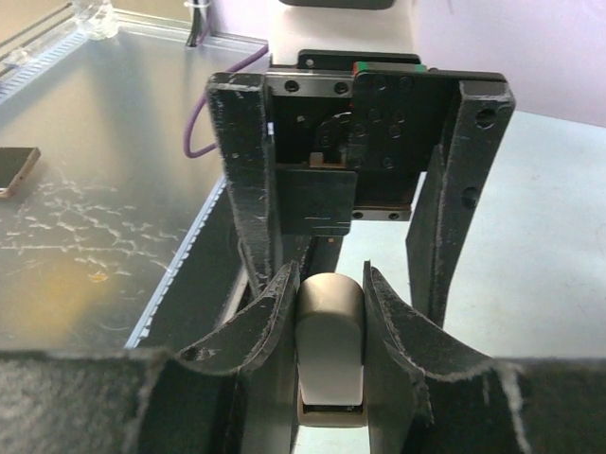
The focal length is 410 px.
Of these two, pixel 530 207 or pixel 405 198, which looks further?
pixel 530 207

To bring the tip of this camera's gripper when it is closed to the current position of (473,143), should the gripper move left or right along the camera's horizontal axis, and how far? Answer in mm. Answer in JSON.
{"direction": "right", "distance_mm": 56}

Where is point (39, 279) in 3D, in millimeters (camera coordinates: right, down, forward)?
(-250, 50, 406)

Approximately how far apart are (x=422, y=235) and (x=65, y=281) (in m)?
0.36

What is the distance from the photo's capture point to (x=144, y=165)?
1.704 feet

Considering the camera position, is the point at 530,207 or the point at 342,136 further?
the point at 530,207

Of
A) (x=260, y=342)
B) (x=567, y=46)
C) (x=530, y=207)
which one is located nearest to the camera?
(x=260, y=342)

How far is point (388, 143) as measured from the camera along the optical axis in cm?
17.5

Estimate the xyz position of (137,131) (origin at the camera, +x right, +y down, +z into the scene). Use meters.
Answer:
(-0.220, -0.127, 0.563)

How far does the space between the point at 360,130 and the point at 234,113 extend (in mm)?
53

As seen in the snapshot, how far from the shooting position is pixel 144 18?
76.6 cm

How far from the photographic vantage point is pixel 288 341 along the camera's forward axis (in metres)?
0.10

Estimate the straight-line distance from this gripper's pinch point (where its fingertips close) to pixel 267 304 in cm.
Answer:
5.0

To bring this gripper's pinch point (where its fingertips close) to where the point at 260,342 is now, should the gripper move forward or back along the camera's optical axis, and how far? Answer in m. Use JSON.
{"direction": "back", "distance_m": 0.069}

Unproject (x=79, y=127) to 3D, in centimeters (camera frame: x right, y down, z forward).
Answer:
(-29.7, -13.3, 56.5)

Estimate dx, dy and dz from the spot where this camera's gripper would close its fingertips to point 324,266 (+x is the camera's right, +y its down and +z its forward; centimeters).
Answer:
(1.3, 2.5, 28.2)

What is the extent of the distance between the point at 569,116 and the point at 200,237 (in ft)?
2.24

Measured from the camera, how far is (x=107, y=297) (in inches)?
15.58

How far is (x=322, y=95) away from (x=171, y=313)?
0.944 feet

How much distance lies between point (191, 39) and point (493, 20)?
0.51 meters

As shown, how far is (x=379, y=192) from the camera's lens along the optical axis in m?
0.21

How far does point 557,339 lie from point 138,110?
59.5cm

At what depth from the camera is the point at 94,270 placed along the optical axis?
0.41 meters

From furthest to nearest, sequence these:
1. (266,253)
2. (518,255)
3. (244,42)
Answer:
(244,42)
(518,255)
(266,253)

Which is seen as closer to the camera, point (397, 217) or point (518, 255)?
point (397, 217)

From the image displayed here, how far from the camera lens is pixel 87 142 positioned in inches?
21.42

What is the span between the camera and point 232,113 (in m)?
0.15
